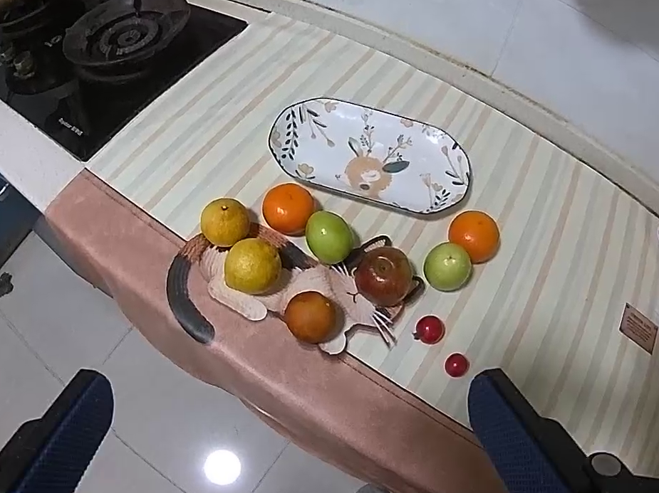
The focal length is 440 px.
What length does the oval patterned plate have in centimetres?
Approximately 28.3 centimeters.
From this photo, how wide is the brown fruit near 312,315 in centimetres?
Approximately 5.5 centimeters.
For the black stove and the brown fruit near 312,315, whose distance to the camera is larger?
The black stove.
